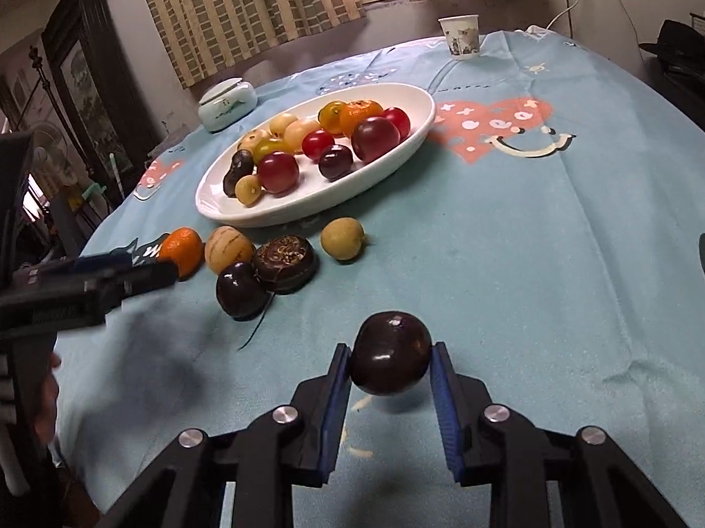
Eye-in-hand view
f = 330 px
### Moving from the small yellow fruit @ <342, 239> to the paper cup, does the horizontal pixel coordinate increase?
A. no B. yes
B

### Suppose the tan striped round fruit @ <227, 246> is to be moved into the paper cup's column of the photo. Is the needed shift toward the right?
A. yes B. no
A

### If this shot were printed on clear film and looked at from the front, would the small yellow fruit @ <342, 239> appear on the left or right of the tan striped round fruit @ <227, 246>?
A. left B. right
B

### Pulled directly away from the camera, would the paper cup lead the way ahead of the tan striped round fruit @ <227, 246>?
A. yes B. no
A

